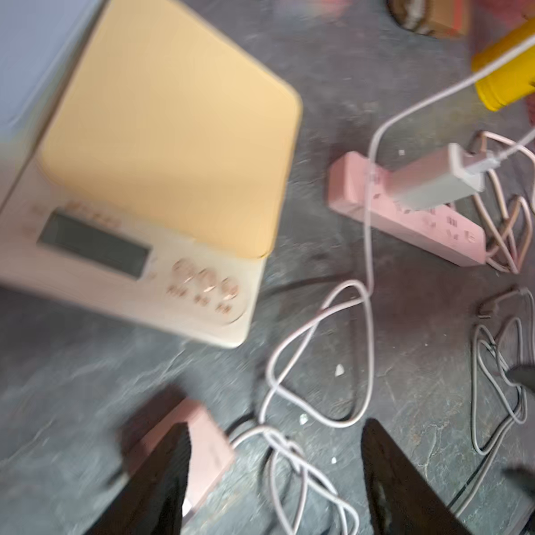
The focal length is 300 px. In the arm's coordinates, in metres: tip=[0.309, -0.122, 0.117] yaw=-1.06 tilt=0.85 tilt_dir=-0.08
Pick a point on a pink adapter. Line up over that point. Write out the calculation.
Pink adapter: at (207, 444)
Spot straight below the gripper: (183, 385)
Offset right in the image ≈ 0.007 m
Offset up in the image ≈ -0.026 m
Image right, in the arm's axes = (cos(yaw), sin(yaw)) = (cos(-1.06), sin(-1.06)) = (0.489, -0.872)
Image up, in the arm's axes = (-sin(yaw), cos(yaw)) = (0.872, 0.489)
Move = offset right · image right + offset up · image up = 0.007 · (0.489, -0.872) + (-0.026) · (0.872, 0.489) = (-0.019, -0.019) m
Goal = tip + move = (0.309, -0.122) + (-0.019, -0.019) = (0.290, -0.141) m
Distance to move = √((-0.019)² + (-0.019)²) = 0.027 m
Lined up already (within 0.02 m)? 0.027 ≥ 0.02, so no
